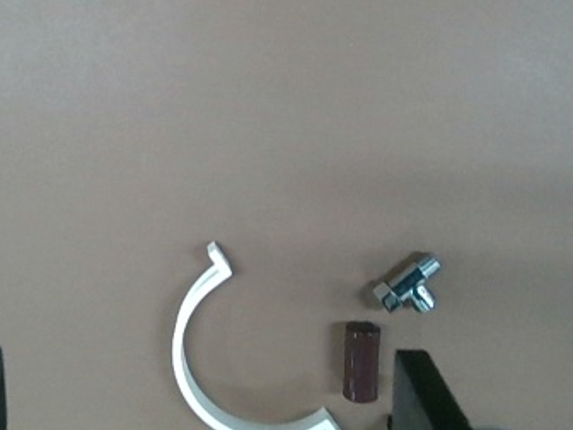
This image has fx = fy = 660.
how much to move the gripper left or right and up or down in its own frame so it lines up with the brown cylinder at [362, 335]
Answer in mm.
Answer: 110 millimetres right / 134 millimetres down
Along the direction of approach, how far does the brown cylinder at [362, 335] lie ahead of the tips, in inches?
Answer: Roughly 14.5 inches
